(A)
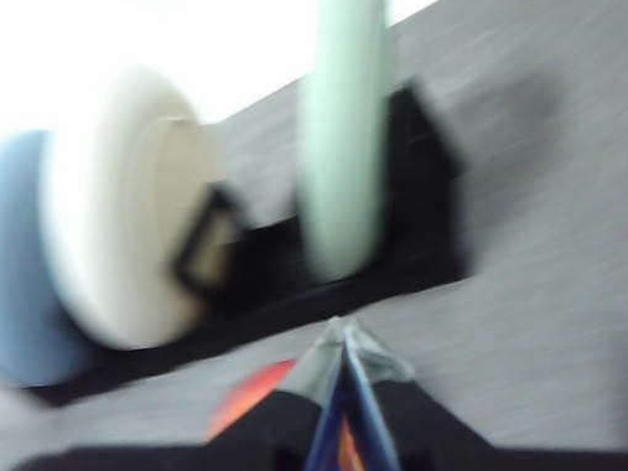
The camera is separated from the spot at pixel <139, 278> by 338 mm.
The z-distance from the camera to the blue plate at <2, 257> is 381 mm.
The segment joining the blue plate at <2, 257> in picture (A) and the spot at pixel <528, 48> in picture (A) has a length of 433 mm.
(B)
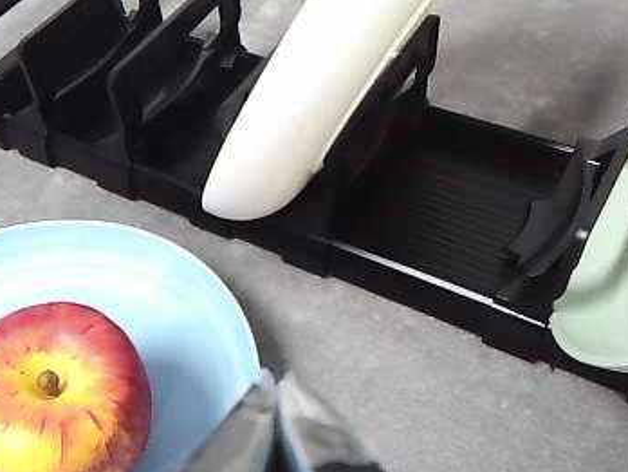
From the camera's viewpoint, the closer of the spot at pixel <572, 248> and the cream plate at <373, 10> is the cream plate at <373, 10>.
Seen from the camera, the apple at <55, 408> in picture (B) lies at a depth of 271 mm.
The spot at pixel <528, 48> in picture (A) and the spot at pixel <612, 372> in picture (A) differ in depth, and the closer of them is the spot at pixel <612, 372> in picture (A).
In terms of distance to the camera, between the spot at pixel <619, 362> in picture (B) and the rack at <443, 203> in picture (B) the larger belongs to the rack at <443, 203> in picture (B).
